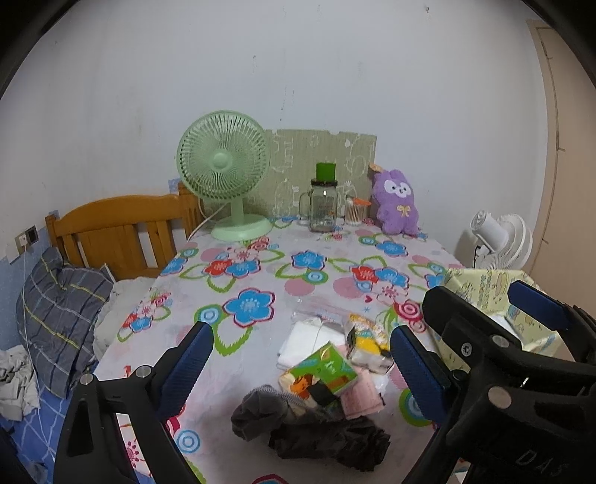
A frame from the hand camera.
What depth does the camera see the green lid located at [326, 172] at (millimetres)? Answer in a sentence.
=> The camera depth at the green lid located at [326, 172] is 552 mm.
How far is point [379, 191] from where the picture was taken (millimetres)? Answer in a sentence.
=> The distance from the camera to point [379, 191] comes out to 631 mm.
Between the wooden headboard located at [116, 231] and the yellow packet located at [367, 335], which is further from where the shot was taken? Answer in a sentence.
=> Comparing the yellow packet located at [367, 335] with the wooden headboard located at [116, 231], the object at greater depth is the wooden headboard.
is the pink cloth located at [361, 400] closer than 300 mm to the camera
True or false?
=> true
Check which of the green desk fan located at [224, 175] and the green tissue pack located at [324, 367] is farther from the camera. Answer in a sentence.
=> From the camera's viewpoint, the farther of the green desk fan located at [224, 175] and the green tissue pack located at [324, 367] is the green desk fan.
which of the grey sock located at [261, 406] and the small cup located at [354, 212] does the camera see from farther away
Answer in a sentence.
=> Of the pair the grey sock located at [261, 406] and the small cup located at [354, 212], the one farther out is the small cup.
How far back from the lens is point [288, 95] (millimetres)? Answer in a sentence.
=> Relative to the camera, point [288, 95] sits at a depth of 551 mm.
